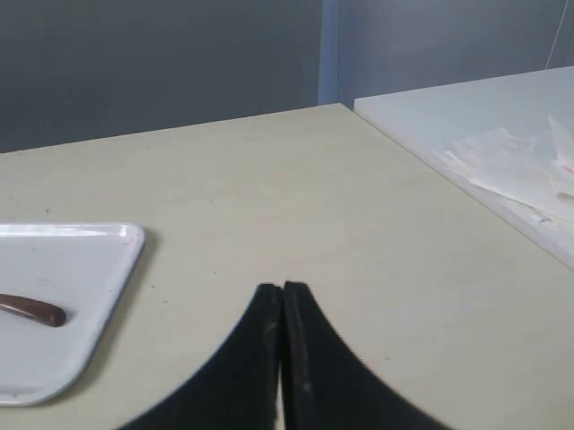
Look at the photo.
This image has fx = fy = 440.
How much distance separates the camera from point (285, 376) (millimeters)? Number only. 98
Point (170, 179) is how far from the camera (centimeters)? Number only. 53.9
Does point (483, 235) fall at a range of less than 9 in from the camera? No.
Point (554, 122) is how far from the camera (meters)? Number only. 0.491
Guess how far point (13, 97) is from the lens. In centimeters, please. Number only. 80.1
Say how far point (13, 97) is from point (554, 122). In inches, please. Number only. 33.4
